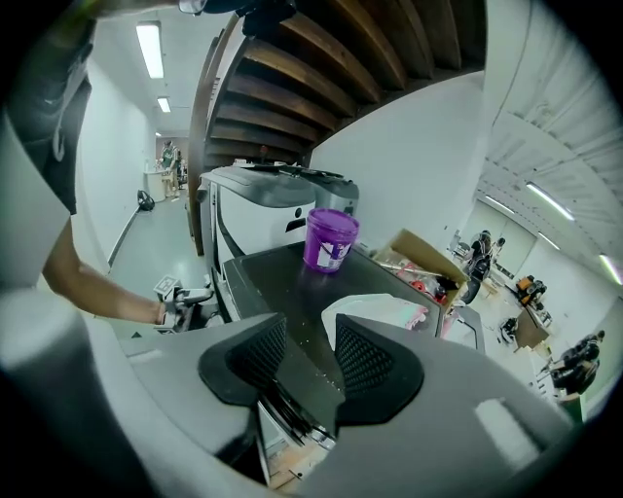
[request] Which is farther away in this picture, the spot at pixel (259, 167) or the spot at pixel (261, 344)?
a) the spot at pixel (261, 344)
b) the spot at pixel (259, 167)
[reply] b)
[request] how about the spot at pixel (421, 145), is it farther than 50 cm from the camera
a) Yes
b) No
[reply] a)
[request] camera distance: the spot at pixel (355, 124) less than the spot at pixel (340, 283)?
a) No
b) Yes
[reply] a)
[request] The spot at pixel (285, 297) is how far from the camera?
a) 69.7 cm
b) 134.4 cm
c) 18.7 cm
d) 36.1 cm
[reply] d)
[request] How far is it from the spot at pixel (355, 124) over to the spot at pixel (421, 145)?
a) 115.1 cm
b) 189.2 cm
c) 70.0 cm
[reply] c)
